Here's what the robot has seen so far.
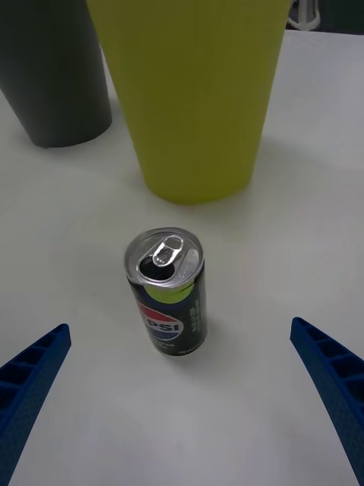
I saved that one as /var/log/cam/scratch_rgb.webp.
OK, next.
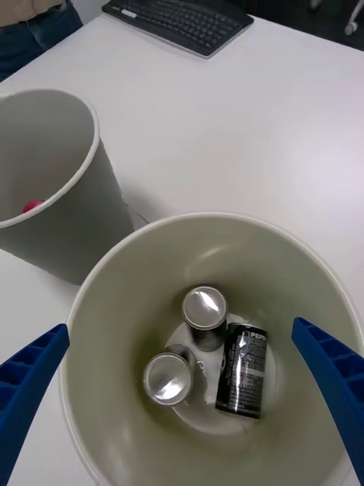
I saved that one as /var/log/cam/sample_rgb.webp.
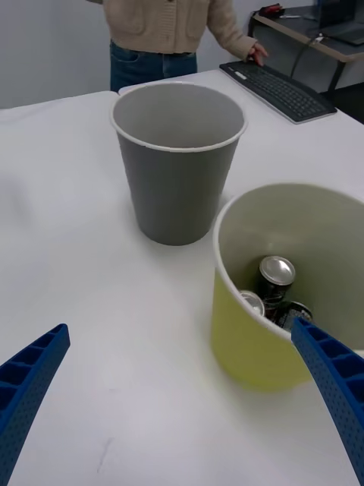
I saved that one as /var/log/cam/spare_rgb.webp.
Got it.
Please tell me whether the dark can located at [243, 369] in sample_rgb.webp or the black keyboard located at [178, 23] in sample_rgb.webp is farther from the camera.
black keyboard
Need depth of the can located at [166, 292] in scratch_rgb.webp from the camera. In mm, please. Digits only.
181
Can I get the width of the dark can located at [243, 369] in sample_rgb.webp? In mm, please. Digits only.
50
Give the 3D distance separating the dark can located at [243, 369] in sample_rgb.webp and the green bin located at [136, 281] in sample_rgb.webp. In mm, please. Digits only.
169
